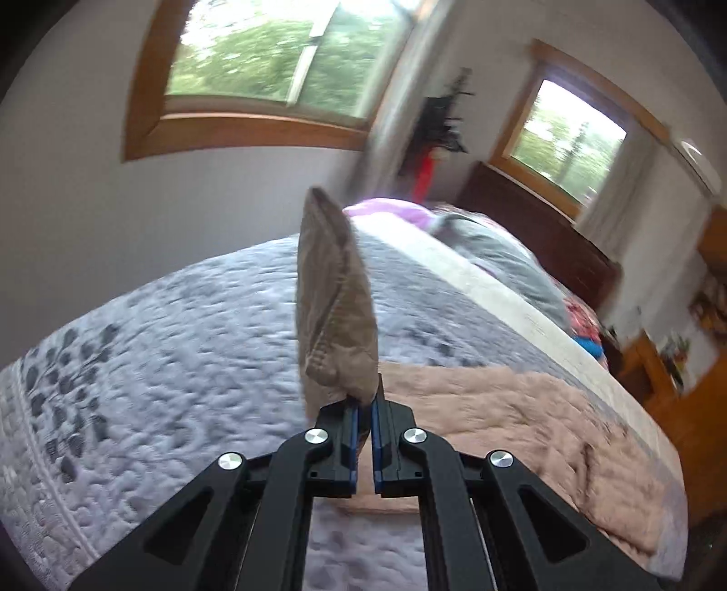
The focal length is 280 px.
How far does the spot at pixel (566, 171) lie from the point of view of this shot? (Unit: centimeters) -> The camera is 184.2 cm from the spot at pixel (566, 171).
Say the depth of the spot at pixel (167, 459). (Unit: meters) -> The depth is 0.152 m.
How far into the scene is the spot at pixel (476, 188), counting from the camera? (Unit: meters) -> The depth is 2.225 m.
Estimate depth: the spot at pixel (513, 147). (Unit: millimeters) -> Approximately 2017 mm.
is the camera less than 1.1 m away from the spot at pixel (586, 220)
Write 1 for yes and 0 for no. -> 0
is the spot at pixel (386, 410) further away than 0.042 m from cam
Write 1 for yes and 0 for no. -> 1
